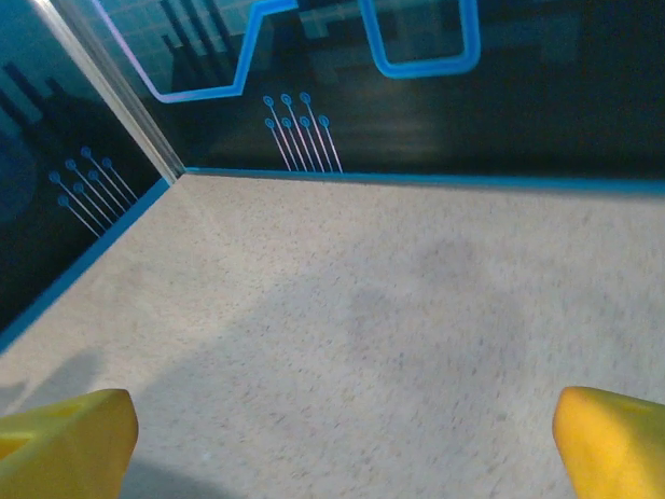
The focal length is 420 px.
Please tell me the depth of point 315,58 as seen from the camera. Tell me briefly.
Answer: I'd say 22.6 inches.
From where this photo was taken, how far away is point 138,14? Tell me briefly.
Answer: 26.1 inches, roughly.
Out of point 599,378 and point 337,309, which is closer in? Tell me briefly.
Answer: Point 599,378, I think.
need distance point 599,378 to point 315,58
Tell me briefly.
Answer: Around 19.6 inches.
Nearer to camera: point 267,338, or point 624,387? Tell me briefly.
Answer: Should be point 624,387.
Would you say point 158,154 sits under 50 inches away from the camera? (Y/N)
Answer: Y
